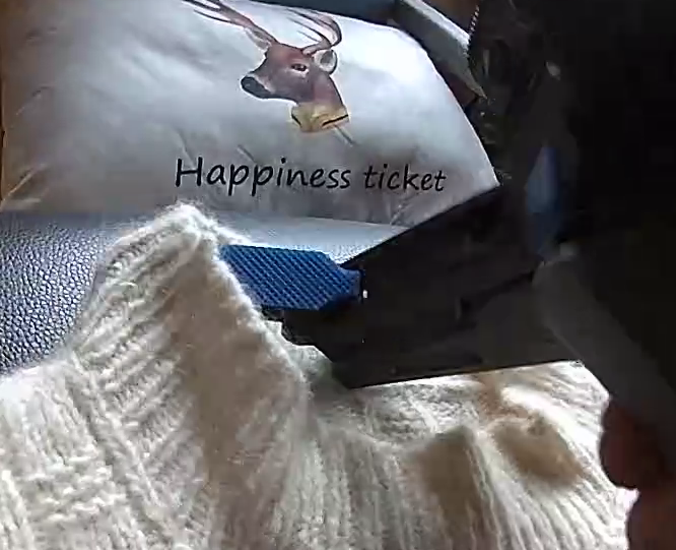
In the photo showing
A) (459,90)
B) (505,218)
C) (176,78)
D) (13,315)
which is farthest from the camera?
(459,90)

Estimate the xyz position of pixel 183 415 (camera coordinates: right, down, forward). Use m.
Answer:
(-0.032, 0.028, 0.124)

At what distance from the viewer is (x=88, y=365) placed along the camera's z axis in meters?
0.126

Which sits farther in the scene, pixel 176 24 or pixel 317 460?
pixel 176 24

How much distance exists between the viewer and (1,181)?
435mm

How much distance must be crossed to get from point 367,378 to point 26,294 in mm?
98

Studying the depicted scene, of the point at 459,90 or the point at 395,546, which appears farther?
the point at 459,90

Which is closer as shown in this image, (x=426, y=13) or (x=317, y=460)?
(x=317, y=460)

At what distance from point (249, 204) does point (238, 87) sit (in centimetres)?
10.3

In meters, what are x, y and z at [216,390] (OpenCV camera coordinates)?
(-0.025, 0.024, 0.128)

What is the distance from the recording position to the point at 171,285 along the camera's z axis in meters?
0.135

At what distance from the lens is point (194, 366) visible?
13.0 centimetres

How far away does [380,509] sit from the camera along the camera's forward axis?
0.134 metres

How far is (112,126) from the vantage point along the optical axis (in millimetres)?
444

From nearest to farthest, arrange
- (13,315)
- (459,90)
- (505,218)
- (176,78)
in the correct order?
(505,218) → (13,315) → (176,78) → (459,90)

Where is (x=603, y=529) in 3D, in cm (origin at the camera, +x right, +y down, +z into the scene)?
(8.0, 7.1, 16.2)

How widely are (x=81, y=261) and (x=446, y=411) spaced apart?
0.117m

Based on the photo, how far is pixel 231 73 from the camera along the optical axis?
515mm

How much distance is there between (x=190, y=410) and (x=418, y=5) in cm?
79.9

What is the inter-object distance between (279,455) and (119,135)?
381 millimetres

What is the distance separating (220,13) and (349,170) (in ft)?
0.633

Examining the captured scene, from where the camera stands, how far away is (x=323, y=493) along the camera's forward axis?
130 mm

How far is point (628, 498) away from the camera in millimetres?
176
